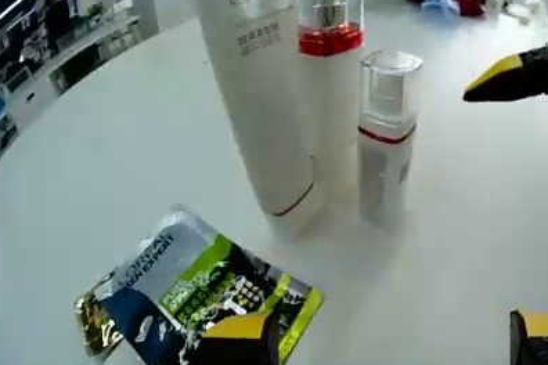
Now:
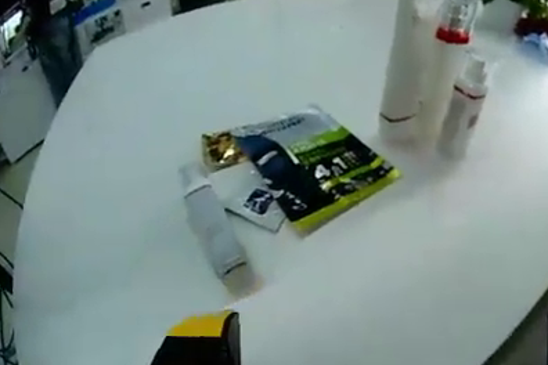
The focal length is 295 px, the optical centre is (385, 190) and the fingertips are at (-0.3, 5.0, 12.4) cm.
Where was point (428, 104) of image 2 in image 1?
[325, 157]
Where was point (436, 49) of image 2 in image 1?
[310, 69]
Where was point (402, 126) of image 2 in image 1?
[298, 209]
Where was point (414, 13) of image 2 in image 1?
[241, 28]
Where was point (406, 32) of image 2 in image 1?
[235, 69]
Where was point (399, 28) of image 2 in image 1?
[220, 67]
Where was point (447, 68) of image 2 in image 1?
[338, 96]
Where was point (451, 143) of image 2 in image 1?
[381, 206]
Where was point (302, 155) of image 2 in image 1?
[182, 312]
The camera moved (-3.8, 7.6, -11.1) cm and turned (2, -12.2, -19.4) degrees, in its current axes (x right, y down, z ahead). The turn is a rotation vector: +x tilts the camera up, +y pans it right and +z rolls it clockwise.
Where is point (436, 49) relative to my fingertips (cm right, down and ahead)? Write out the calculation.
Match in image 1: (310, 69)
Lens distortion: too large to triangulate
Depth by eye ≈ 26.7 cm
Right of the camera ≈ 5.1 cm
Down from the camera ≈ -14.1 cm
Offset = (right, down, depth) − fingertips = (5.1, -14.1, 26.7) − (-0.3, 5.0, 12.4) = (5.4, -19.1, 14.3) cm
Would the fingertips close on that exact spot? no
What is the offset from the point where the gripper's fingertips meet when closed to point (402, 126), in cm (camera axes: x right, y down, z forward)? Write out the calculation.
Match in image 1: (298, 209)
Lens distortion: small
Without the rotation = (298, 209) rotated by (-2, 12.2, 19.4) degrees = (359, 200)
Shift in y = 200 − 126 = 74 px
Pixels from centre = 200 − 190 = 10 px
Depth = (focal length × move down − pixels from centre × move ahead) / shift = (295 × 7.6 − 10 × (-11.1)) / 74 = (2242 − (-111)) / 74 = 2353 / 74 = 31.8 cm
Right of the camera = (x − centre x) × depth / focal length = (402 − 385) × 31.8 / 295 = 1.8 cm
Down from the camera = (y − centre y) × depth / focal length = (126 − 190) × 31.8 / 295 = -6.9 cm
Offset = (right, down, depth) − fingertips = (1.8, -6.9, 31.8) − (-0.3, 5.0, 12.4) = (2.1, -11.9, 19.4) cm
Would the fingertips close on that exact spot? no
